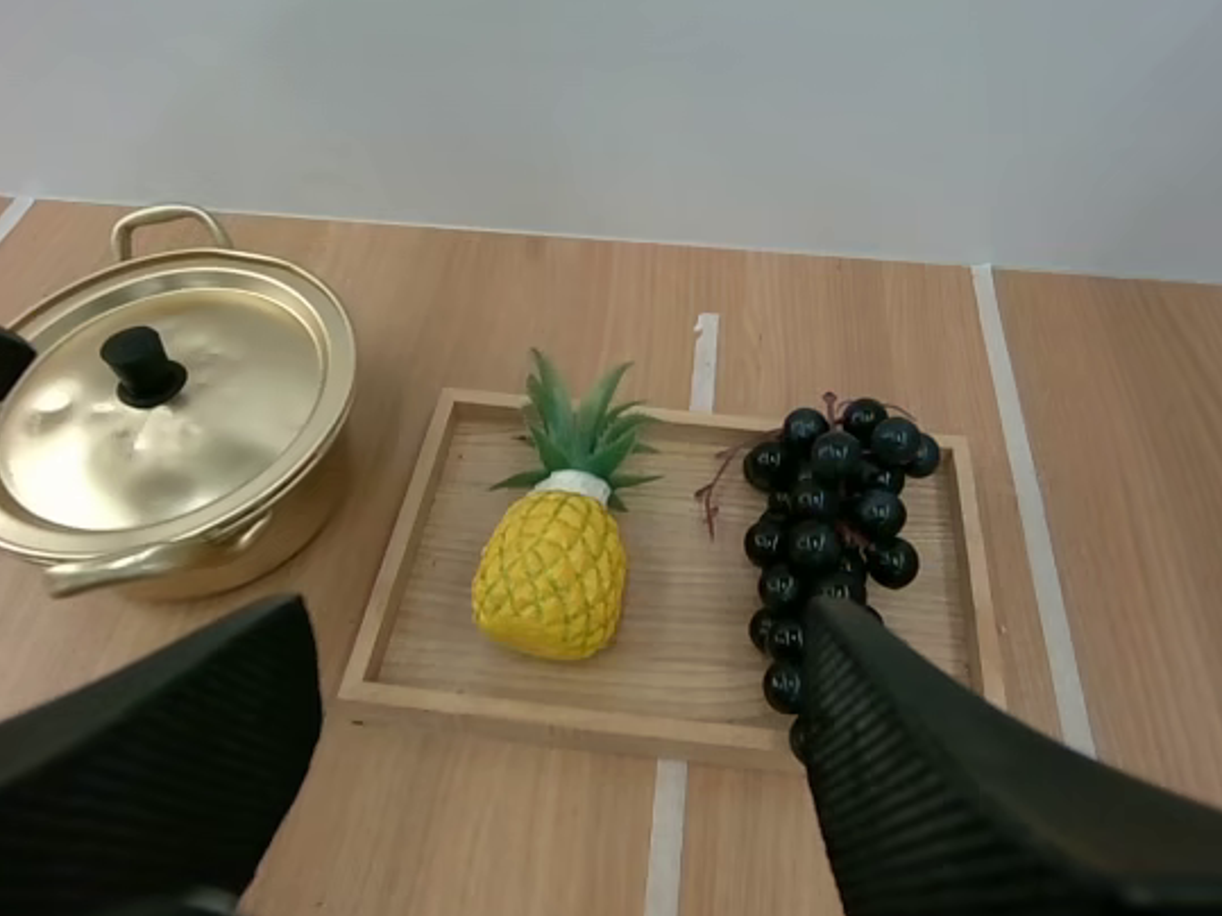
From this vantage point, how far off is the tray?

0.364 m.

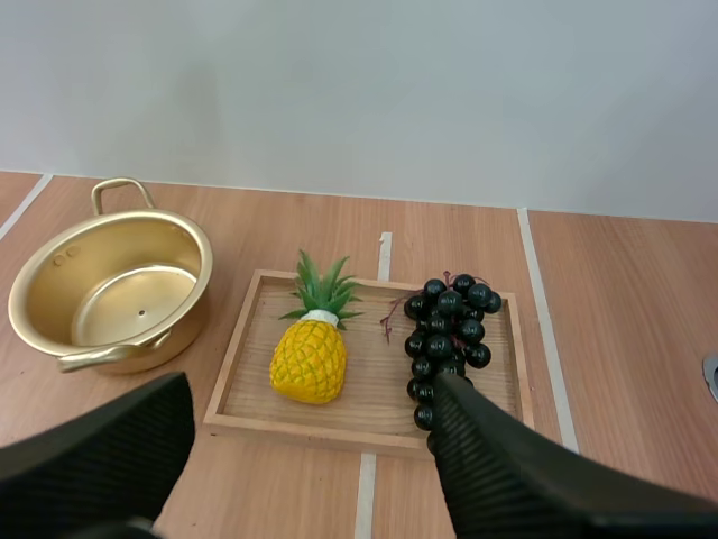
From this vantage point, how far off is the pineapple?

0.332 m.

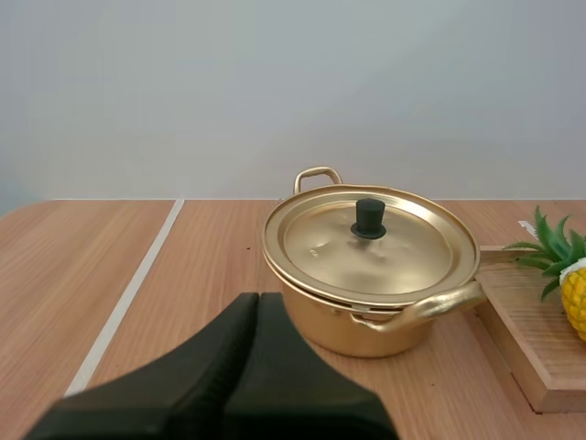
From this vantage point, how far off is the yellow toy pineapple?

0.305 m.

